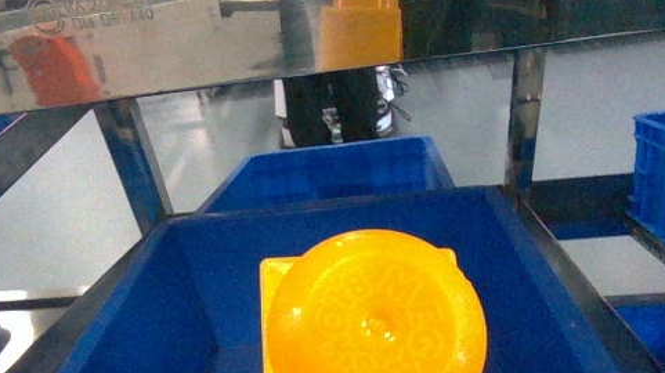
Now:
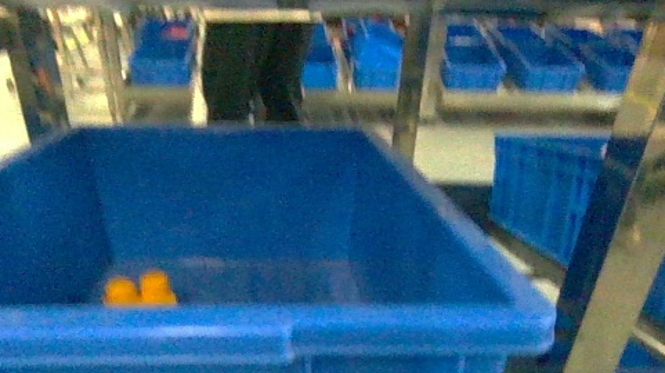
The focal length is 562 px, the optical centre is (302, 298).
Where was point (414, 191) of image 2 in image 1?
[574, 354]
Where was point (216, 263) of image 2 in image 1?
hidden
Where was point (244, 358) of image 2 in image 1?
out of view
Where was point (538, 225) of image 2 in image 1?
out of view
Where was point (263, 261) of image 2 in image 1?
hidden
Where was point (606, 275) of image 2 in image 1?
out of view
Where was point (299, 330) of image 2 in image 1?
out of view
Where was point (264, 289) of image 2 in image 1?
out of view
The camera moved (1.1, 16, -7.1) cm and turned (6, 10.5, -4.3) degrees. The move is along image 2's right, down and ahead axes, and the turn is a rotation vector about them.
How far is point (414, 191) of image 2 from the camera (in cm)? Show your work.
Match in image 1: (574, 354)
Lens distortion: small
With the camera's turn undone = (574, 354) rotated by (-6, -10.5, 4.3) degrees = (453, 424)
Parallax in y = 424 - 191 = 233 px
Pixels from centre = 424 - 298 = 126 px
Depth = (focal length * move down - pixels from centre * move ahead) / parallax = (562 * 16 - 126 * (-7.1)) / 233 = (8992 - (-894.6)) / 233 = 9886.6 / 233 = 42.4 cm
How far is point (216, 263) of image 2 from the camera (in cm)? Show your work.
Match in image 1: hidden, so can't triangulate
Depth ≈ 70.9 cm
